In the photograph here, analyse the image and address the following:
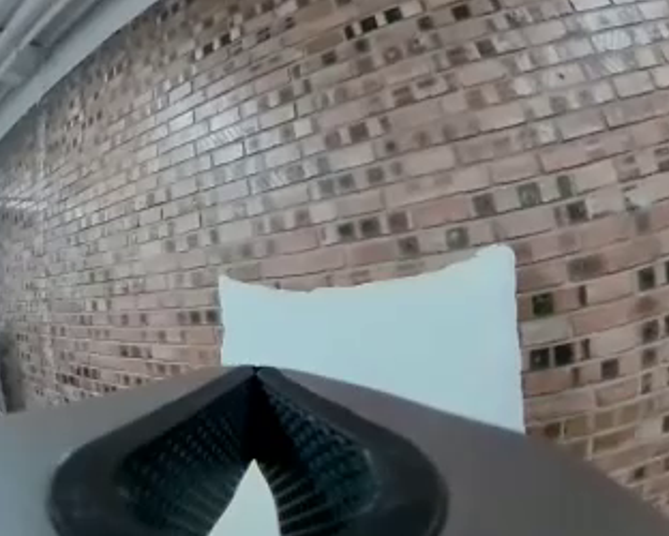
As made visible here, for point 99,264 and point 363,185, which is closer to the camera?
point 363,185

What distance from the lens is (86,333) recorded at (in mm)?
1145

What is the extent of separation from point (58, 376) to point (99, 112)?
1.325 metres

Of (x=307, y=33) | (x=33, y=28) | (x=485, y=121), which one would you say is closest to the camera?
(x=485, y=121)

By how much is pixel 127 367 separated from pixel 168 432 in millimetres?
1304

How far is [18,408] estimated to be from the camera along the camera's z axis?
4.778ft

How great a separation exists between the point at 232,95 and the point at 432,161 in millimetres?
628

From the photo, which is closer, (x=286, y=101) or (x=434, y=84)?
(x=434, y=84)

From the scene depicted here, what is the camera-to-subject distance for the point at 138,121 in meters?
0.997

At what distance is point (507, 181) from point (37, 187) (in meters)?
2.071

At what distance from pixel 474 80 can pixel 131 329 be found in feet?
4.378

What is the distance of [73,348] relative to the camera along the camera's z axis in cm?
118.1

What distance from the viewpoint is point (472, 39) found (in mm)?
683

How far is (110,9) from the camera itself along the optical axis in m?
1.028

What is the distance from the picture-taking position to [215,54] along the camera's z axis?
88.6 cm

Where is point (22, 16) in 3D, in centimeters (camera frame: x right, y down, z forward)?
(-143.2, -117.2, 78.3)

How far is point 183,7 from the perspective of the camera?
3.000 ft

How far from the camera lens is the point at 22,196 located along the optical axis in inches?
51.90

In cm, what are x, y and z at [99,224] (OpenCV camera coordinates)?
(-94.7, -15.5, 108.7)

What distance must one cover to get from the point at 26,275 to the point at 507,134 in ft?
7.288

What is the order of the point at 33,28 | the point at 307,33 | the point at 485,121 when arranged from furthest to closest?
the point at 33,28 → the point at 307,33 → the point at 485,121

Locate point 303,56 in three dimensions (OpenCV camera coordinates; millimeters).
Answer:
(-67, -600, 806)
